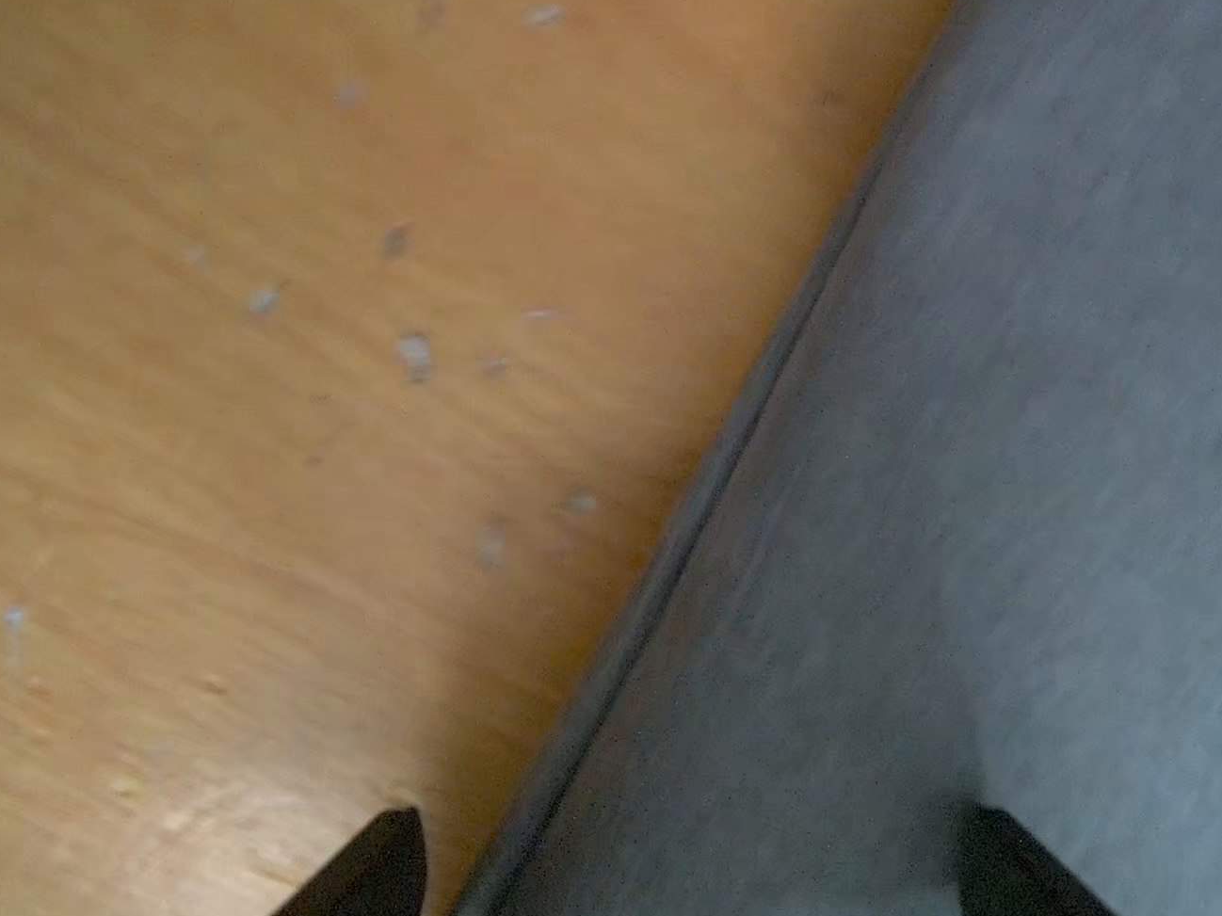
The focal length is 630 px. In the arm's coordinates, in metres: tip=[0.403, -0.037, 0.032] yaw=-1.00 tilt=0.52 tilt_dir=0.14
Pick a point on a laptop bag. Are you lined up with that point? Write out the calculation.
Laptop bag: pixel (1172, 500)
Spot straight below the gripper: (634, 770)
Offset right in the picture ≈ 0.072 m
Offset up in the picture ≈ 0.047 m
Picture right, in the arm's axes = (cos(yaw), sin(yaw)) = (cos(-1.00), sin(-1.00)) = (0.540, -0.841)
Picture up, in the arm's axes = (-sin(yaw), cos(yaw)) = (0.841, 0.540)
Move = offset right * picture right + offset up * picture up = 0.072 * (0.540, -0.841) + 0.047 * (0.841, 0.540) = (0.078, -0.035) m
New position = tip + move = (0.403, -0.037) + (0.078, -0.035) = (0.481, -0.072) m
Distance to move = sqrt(0.078^2 + (-0.035)^2) = 0.085 m
Lined up (within 0.02 m)? 0.085 >= 0.02, so no
